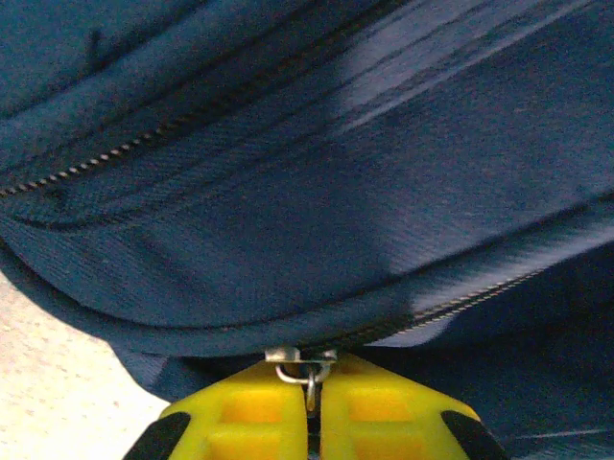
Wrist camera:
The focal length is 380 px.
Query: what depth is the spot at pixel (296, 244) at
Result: Roughly 79 millimeters from the viewpoint.
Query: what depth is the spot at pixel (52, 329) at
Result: Roughly 266 millimeters from the viewpoint.
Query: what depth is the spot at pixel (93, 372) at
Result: Roughly 245 millimeters from the viewpoint.
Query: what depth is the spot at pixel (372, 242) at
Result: Roughly 76 millimeters from the viewpoint.
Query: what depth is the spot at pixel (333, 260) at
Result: Roughly 78 millimeters from the viewpoint.
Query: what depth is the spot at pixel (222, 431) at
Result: Roughly 59 millimeters from the viewpoint.
